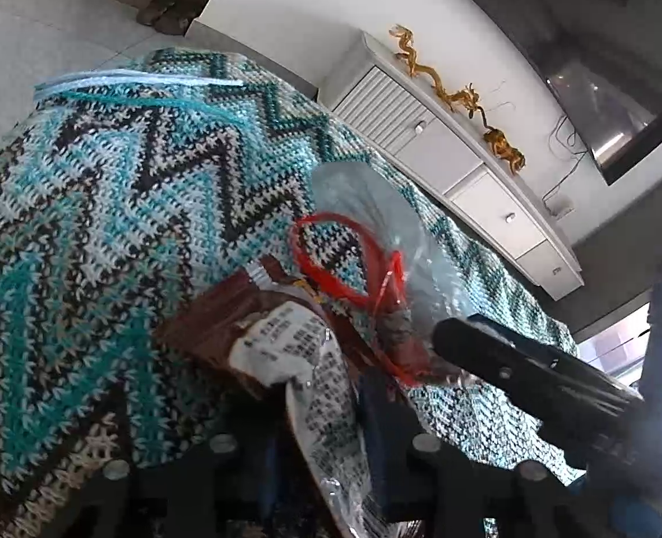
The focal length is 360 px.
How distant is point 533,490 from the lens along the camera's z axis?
0.058 metres

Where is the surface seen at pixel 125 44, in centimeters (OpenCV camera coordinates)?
(-72.1, -80.6, 91.7)

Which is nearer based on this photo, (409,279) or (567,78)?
(409,279)

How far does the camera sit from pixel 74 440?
68 millimetres

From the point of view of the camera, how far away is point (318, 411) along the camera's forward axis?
9.7 centimetres

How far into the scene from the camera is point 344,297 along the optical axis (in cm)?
16.5

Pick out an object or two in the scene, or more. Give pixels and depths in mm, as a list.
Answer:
- glossy brown snack wrapper (319,391): 100 mm

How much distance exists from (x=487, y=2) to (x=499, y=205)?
0.876 meters

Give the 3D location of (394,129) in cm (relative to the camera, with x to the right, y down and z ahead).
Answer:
(22.8, -50.1, 119.6)

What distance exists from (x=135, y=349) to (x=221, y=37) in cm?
151.9

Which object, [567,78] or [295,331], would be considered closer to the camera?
[295,331]

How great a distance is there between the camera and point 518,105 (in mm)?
1324

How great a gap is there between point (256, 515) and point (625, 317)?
222.1cm

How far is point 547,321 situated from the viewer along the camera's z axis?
0.363 meters

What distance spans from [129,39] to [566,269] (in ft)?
7.720

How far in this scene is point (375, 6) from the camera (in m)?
1.064

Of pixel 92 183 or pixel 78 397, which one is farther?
pixel 92 183

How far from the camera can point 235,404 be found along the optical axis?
0.309 ft
